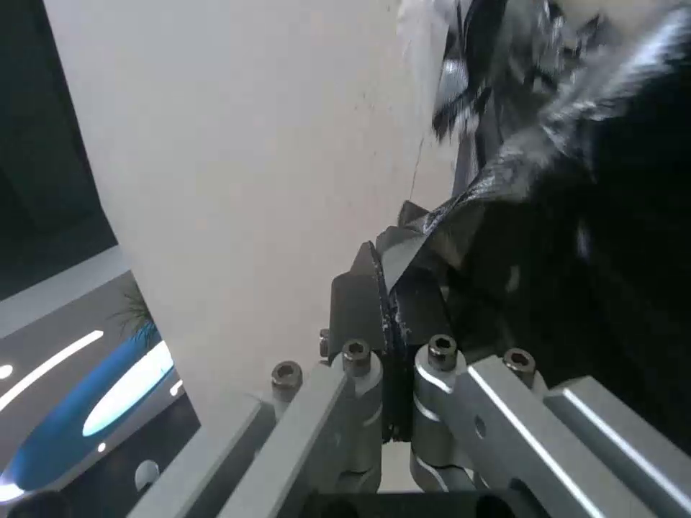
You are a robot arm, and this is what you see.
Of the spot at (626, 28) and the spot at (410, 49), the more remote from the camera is the spot at (410, 49).
